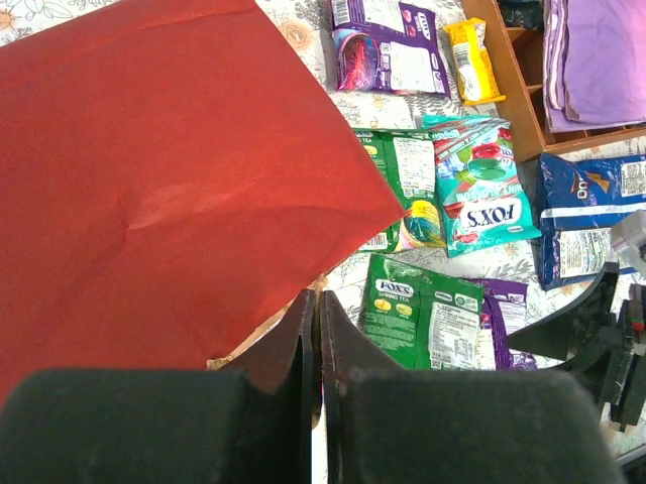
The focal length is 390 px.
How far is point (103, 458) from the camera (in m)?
0.030
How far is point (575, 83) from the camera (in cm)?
51.6
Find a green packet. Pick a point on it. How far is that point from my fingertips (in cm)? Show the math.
Where the fingertips would meet: at (315, 296), depth ≈ 14.9 cm
Green packet: at (420, 315), depth ≈ 42.8 cm
Forward = object depth - fingertip depth = 42.8 - 14.9 = 27.9 cm
Right of the fingertips ≈ 10.7 cm
Down from the fingertips ≈ 5.5 cm
Straight-line distance = √(forward² + right² + down²) = √(27.9² + 10.7² + 5.5²) = 30.4 cm
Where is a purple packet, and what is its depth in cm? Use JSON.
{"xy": [385, 37], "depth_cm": 47.5}
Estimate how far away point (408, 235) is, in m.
0.445
